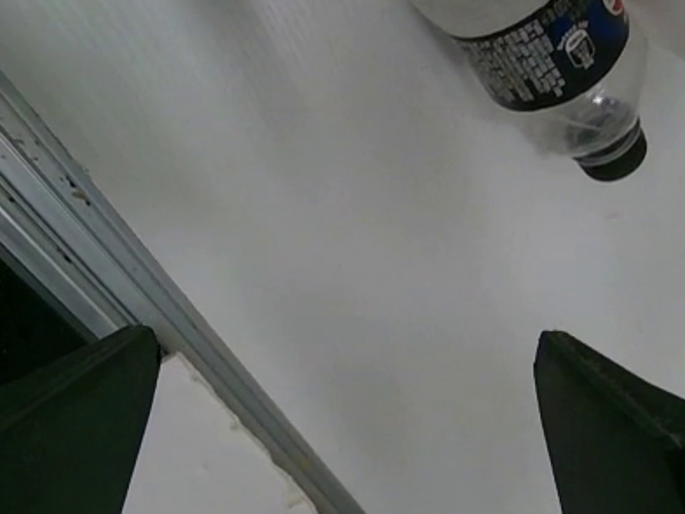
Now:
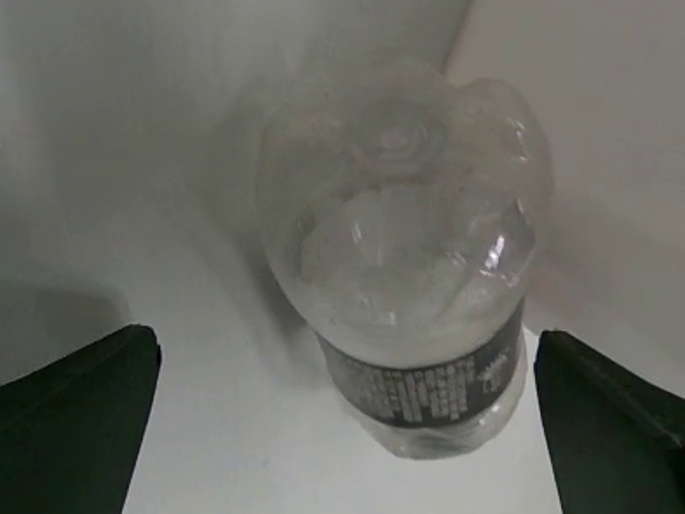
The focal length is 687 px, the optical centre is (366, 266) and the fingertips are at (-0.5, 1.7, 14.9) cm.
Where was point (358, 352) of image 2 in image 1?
[456, 28]
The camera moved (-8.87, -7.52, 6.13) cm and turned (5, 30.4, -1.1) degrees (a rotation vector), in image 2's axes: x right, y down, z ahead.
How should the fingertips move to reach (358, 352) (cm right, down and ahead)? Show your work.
In image 1: (456, 28)
Lens distortion: small
With the camera's turn undone = (456, 28) rotated by (-5, -30.4, 1.1) degrees = (82, 78)
Parallax in x = 82 − 358 = -276 px
Pixels from centre = 82 − 366 = -284 px
Depth = (focal length × move right − pixels from centre × move ahead) / parallax = (687 × (-8.87) − (-284) × 6.13) / (-276) = (-6093.69 − (-1740.92)) / (-276) = -4352.77 / (-276) = 15.8 cm
Right of the camera = (x − centre x) × depth / focal length = (358 − 366) × 15.8 / 687 = -0.2 cm
Down from the camera = (y − centre y) × depth / focal length = (352 − 266) × 15.8 / 687 = 2.0 cm
Offset = (right, down, depth) − fingertips = (-0.2, 2.0, 15.8) − (-0.5, 1.7, 14.9) = (0.3, 0.3, 0.9) cm
Would the fingertips close on that exact spot? yes
